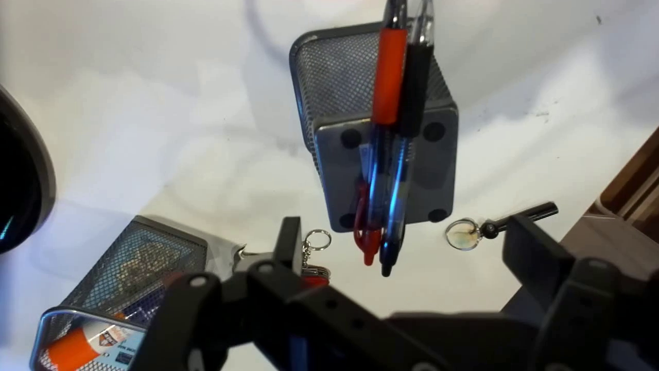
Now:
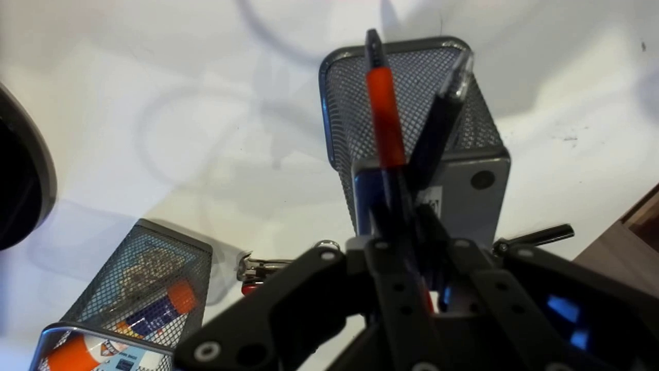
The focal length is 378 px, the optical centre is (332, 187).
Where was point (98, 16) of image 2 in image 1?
[89, 18]
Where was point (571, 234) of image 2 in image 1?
[555, 211]
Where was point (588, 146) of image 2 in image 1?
[560, 120]
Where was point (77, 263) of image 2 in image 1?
[78, 265]
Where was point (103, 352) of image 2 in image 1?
[101, 342]
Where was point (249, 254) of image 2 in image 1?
[243, 247]
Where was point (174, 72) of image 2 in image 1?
[161, 68]
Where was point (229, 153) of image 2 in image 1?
[218, 145]
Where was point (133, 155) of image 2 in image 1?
[126, 152]
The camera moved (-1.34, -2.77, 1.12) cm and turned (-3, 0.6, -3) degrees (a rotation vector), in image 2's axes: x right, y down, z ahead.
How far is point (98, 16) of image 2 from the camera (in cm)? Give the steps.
In image 1: (89, 18)
Lens distortion: small
Corrected for the turn = (89, 18) rotated by (3, -0.6, 3) degrees = (87, -21)
Disparity in y = -21 - 16 = -37 px
Pixels from centre = -21 - 187 = -208 px
Depth = (focal length × move down - pixels from centre × move ahead) / disparity = (378 × (-2.77) - (-208) × 1.12) / (-37) = (-1047.06 - (-232.96)) / (-37) = -814.1 / (-37) = 22.0 cm
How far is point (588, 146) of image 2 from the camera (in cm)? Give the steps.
In image 1: (560, 120)
Lens distortion: small
Corrected for the turn = (560, 120) rotated by (3, -0.6, 3) degrees = (561, 112)
Disparity in y = 112 - 146 = -34 px
Pixels from centre = 112 - 187 = -75 px
Depth = (focal length × move down - pixels from centre × move ahead) / disparity = (378 × (-2.77) - (-75) × 1.12) / (-34) = (-1047.06 - (-84)) / (-34) = -963.06 / (-34) = 28.3 cm
